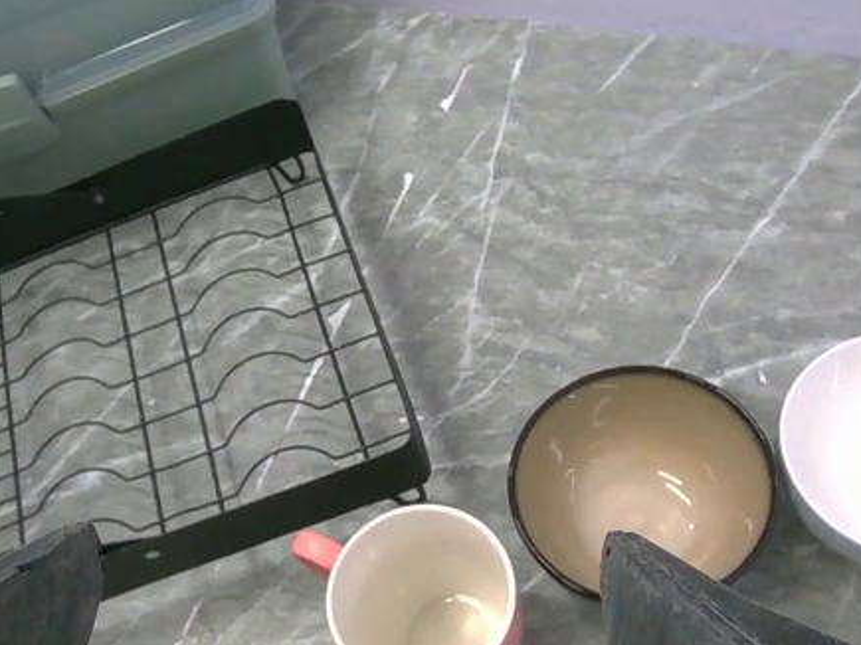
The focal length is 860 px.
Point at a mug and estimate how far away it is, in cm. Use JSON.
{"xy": [422, 598], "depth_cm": 45.9}
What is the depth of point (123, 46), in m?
0.552
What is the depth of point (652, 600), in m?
0.119
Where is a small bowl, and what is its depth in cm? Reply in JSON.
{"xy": [644, 460], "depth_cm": 45.1}
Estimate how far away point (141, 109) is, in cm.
58.8
